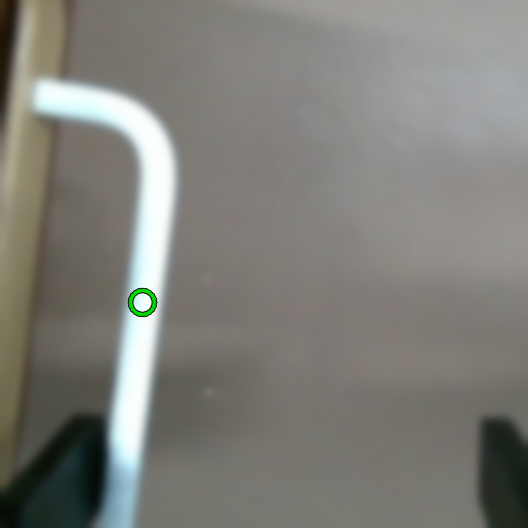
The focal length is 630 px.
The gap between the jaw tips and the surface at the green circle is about 64 millimetres.
